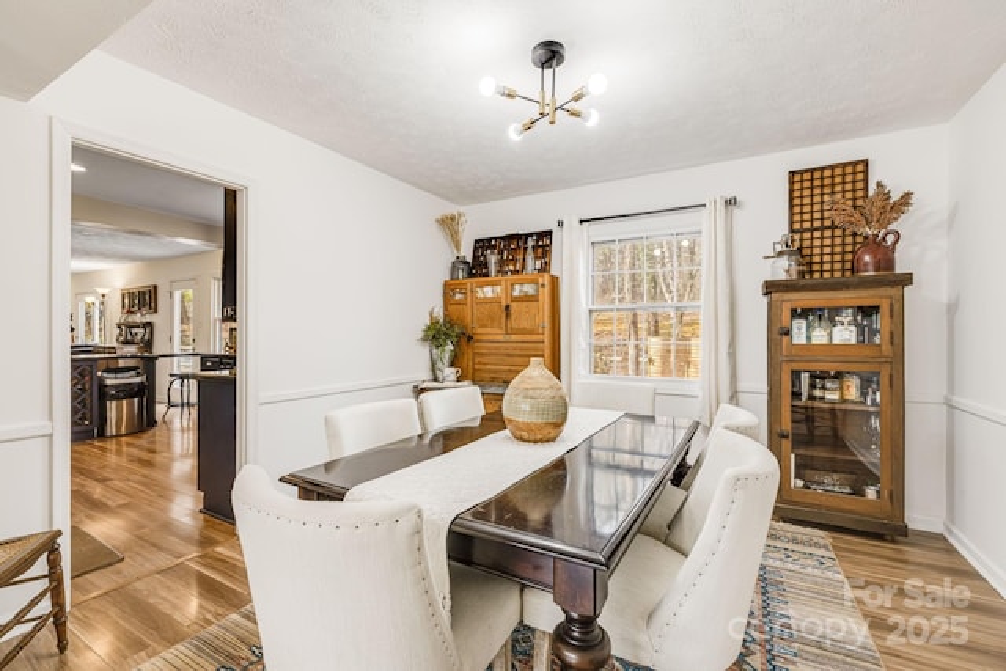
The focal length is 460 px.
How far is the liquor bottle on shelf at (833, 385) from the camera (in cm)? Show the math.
Endpoints: (832, 371), (832, 402)
Actual size ≈ 19.8 cm
Apparent size = 402 - 371 = 31 px
Depth = focal length × actual size / apparent size = 460 × 19.8 / 31 = 293.8 cm
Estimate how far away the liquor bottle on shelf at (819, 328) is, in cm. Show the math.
Endpoints: (820, 309), (819, 344)
Actual size ≈ 22.5 cm
Apparent size = √((820 - 819)² + (344 - 309)²) = 35 px
Depth = focal length × actual size / apparent size = 460 × 22.5 / 35 = 295.7 cm
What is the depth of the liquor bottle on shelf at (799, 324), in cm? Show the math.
Endpoints: (799, 308), (799, 344)
Actual size ≈ 23.4 cm
Apparent size = 344 - 308 = 36 px
Depth = focal length × actual size / apparent size = 460 × 23.4 / 36 = 299.0 cm
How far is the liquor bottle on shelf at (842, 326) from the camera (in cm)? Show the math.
Endpoints: (843, 308), (843, 344)
Actual size ≈ 22.8 cm
Apparent size = 344 - 308 = 36 px
Depth = focal length × actual size / apparent size = 460 × 22.8 / 36 = 291.3 cm
